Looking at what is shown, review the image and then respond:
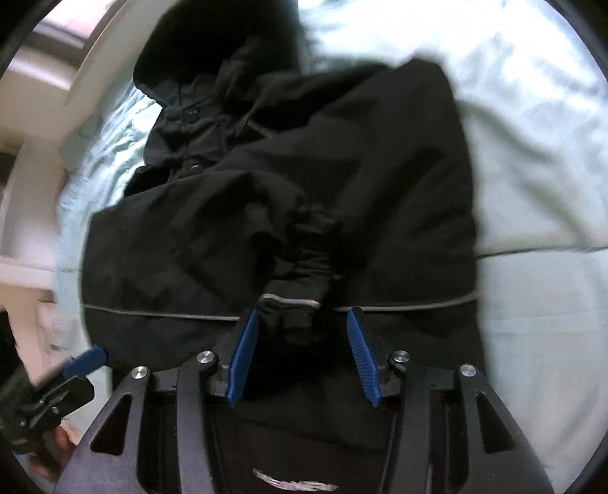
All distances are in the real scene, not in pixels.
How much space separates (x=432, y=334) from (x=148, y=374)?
13.3 centimetres

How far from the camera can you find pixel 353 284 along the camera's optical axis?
12.9 centimetres

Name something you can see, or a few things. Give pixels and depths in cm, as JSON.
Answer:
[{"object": "sleeve cuff", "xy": [300, 304], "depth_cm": 11.8}]

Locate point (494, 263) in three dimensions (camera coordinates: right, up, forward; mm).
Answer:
(114, -7, 105)

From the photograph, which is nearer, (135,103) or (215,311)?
(215,311)

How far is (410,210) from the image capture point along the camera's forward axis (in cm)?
12.0

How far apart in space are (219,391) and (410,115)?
176mm

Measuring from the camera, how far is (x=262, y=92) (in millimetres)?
171

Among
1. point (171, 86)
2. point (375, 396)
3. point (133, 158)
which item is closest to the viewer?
point (375, 396)

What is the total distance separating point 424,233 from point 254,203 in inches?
4.17

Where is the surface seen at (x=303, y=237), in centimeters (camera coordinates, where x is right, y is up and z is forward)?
(0.0, 0.9, 13.1)

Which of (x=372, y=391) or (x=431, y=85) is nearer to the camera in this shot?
(x=372, y=391)

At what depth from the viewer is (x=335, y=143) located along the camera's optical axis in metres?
0.145

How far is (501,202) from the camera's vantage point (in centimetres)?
11.0

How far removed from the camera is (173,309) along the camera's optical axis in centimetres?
17.6

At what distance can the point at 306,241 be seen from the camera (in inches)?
5.18

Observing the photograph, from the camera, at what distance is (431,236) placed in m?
0.113

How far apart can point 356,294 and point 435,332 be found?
50 millimetres
